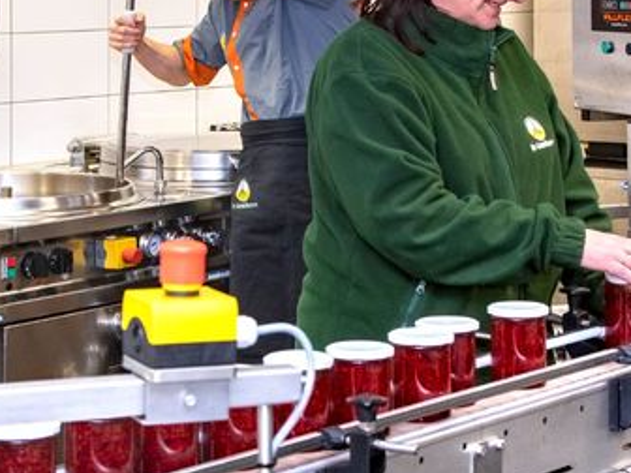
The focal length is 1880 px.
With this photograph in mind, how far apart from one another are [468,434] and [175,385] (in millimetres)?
790

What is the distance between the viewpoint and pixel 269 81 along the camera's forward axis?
4206mm

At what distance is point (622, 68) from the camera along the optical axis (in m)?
5.11

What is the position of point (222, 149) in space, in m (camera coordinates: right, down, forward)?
(-0.23, -0.22, 4.69)

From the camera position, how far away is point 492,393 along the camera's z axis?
2.44 meters

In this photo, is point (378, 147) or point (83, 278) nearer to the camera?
point (378, 147)

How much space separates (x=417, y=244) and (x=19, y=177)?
6.86ft

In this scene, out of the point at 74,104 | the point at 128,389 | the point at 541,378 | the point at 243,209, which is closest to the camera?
the point at 128,389

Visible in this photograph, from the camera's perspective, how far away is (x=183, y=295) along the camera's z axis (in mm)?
1646

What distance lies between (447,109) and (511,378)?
0.48 m

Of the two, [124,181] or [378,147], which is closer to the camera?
[378,147]

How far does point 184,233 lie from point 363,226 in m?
1.74

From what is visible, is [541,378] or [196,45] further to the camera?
[196,45]

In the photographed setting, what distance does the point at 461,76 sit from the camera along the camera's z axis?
9.51 feet

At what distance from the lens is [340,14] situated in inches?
169

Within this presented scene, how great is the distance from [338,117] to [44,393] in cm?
134

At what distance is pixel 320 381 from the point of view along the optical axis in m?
2.26

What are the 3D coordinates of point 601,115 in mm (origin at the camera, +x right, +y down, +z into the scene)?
(822, -348, 5482)

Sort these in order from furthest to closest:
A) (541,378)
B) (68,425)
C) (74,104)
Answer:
(74,104)
(541,378)
(68,425)

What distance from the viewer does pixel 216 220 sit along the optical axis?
4.53 meters

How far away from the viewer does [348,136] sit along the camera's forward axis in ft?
9.01

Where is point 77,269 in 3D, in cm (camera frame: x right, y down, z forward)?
(-53, 7, 421)

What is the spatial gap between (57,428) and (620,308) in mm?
1201
